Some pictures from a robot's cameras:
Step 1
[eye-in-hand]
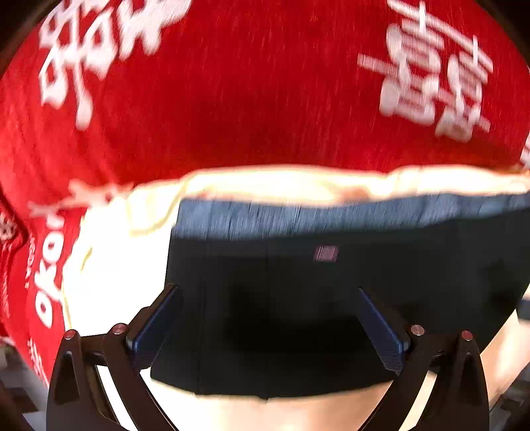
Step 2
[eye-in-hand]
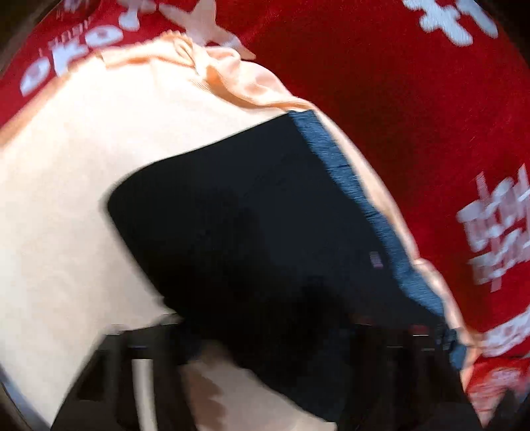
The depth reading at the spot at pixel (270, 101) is 7.3 in.
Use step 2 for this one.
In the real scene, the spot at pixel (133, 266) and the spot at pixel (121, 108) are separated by 6.0 in, point to point.
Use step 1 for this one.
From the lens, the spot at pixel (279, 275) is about 6.4 in away.
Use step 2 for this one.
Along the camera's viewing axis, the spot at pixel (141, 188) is 5.0 in out.
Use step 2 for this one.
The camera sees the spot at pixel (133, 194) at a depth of 4.9 in.
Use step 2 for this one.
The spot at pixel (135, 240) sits 4.6 in from the camera.
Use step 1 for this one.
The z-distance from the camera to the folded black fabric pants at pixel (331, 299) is 6.0 in.
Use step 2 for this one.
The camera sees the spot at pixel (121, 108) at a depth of 5.4 in.
